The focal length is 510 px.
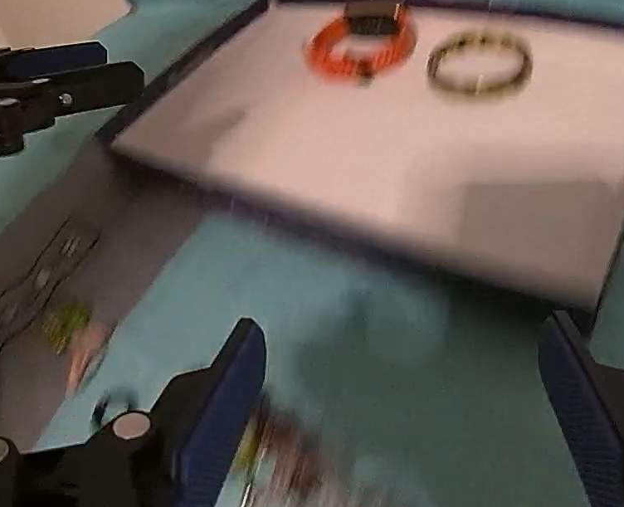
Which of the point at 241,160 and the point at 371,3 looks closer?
the point at 241,160

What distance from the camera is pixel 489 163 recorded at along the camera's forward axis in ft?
0.738

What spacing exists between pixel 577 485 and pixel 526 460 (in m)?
0.019

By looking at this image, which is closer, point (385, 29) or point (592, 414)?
point (592, 414)

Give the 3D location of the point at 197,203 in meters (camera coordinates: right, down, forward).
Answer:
(-0.063, -0.026, 0.271)

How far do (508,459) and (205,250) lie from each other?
0.170m

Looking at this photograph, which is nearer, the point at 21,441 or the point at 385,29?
the point at 21,441

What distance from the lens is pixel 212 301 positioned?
0.750ft

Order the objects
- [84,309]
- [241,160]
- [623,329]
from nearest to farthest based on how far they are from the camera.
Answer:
[623,329]
[84,309]
[241,160]

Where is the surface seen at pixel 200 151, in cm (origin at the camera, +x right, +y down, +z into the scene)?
(-7.0, -6.1, 30.3)

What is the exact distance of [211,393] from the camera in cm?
9.0

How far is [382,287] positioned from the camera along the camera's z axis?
0.204 m

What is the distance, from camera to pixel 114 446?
76 millimetres

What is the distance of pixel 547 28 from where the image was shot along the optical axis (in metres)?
0.253

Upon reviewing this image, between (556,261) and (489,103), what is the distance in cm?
10.8

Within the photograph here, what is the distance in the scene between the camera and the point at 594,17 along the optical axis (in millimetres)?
230

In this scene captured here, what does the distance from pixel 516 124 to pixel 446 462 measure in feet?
0.553

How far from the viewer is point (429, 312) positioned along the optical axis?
0.622 ft

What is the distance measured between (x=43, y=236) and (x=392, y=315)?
242 mm

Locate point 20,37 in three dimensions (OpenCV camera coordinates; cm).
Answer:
(-79.9, -52.9, 109.6)

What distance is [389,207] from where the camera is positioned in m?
0.228

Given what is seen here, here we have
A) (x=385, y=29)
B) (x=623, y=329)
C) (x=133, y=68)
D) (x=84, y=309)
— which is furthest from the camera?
(x=385, y=29)

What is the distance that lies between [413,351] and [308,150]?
5.25 inches
